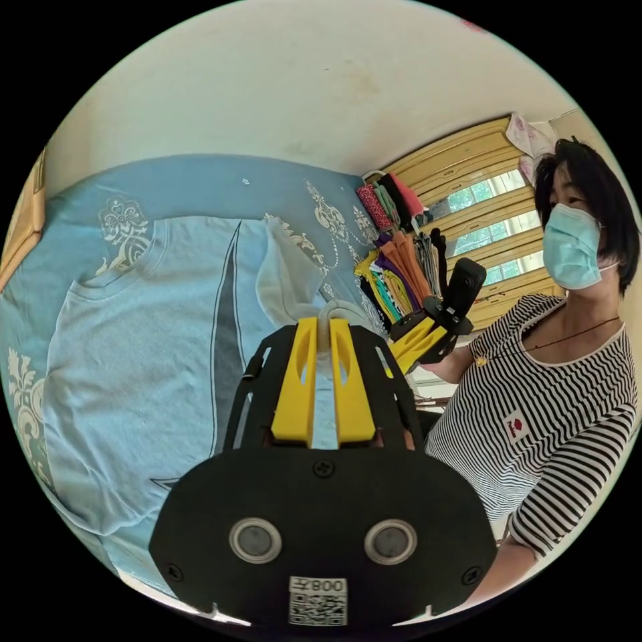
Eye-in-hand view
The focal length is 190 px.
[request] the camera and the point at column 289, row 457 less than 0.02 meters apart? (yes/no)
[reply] No.
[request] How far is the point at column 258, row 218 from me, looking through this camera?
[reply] Roughly 41.7 centimeters.
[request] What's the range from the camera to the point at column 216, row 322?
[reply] Roughly 29.7 centimeters.
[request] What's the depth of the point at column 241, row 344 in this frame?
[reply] Roughly 32.1 centimeters.
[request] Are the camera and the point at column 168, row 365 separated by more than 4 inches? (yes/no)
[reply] Yes.
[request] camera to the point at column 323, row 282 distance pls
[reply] Roughly 55.2 centimeters.
